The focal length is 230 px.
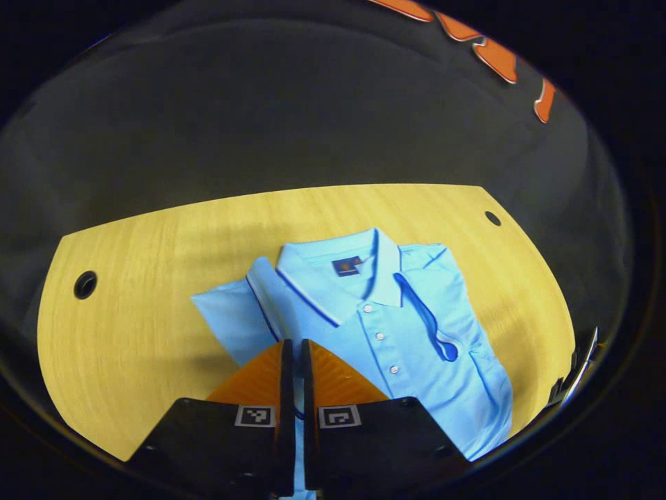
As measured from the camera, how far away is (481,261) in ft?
1.126

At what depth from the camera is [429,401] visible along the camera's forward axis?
17.3 centimetres

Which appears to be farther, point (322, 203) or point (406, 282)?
point (322, 203)

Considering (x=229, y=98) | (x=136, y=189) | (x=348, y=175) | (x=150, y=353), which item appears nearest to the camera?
(x=150, y=353)

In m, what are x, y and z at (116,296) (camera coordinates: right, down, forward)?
(-0.281, 0.070, 0.180)

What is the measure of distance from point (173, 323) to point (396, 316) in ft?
0.846

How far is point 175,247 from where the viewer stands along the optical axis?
0.253 meters

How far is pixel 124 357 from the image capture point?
0.443 feet

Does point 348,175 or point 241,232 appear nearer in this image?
point 241,232

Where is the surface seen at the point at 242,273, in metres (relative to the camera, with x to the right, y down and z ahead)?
(-0.109, 0.033, 0.251)

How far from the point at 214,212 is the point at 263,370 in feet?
0.979

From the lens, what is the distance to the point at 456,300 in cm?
26.6

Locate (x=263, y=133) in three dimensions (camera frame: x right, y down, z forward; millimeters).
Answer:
(-87, -179, 250)

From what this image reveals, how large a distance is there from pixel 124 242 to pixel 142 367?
0.229m

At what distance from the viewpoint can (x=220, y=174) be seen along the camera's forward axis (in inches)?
11.44

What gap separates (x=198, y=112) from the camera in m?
0.180

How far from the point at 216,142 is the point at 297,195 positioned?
17.1cm

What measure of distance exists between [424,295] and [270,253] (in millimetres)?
206

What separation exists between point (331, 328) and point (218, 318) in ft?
0.391

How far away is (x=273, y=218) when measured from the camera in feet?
1.058

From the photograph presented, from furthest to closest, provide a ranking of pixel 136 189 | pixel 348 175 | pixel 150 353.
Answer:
pixel 348 175 > pixel 136 189 > pixel 150 353

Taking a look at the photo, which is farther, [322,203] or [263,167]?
[322,203]

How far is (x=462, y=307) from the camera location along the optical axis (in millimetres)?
259
